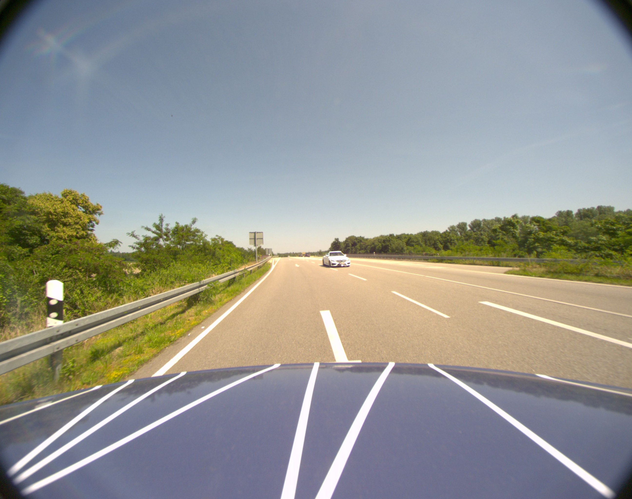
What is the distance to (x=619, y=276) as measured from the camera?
814 centimetres

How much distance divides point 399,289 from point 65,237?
28413mm

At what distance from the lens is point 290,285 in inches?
432

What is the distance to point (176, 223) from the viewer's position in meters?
20.2

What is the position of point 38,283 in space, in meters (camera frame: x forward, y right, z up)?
(5.87, -7.37, -0.82)

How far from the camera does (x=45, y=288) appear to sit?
6464 mm

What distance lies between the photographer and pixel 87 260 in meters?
6.86

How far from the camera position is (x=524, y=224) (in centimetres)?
2378

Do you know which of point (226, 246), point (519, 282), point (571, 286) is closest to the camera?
point (571, 286)

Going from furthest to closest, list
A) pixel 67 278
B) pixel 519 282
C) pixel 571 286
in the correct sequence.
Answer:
pixel 519 282 → pixel 571 286 → pixel 67 278

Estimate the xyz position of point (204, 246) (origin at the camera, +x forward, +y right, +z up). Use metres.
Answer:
(21.41, -10.89, 0.48)

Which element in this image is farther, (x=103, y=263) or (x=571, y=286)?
(x=571, y=286)

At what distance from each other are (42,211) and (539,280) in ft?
118

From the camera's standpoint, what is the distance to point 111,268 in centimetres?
778

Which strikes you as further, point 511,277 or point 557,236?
point 557,236

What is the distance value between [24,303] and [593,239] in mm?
33944

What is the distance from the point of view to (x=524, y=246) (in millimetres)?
25028

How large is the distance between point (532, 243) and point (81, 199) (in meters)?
47.6

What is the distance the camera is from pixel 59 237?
779 inches

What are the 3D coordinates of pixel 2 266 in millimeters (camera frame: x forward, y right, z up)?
(5009, -7099, -333)

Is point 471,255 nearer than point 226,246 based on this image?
Yes

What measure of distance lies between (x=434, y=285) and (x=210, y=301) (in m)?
8.63

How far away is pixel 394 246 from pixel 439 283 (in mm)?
71246
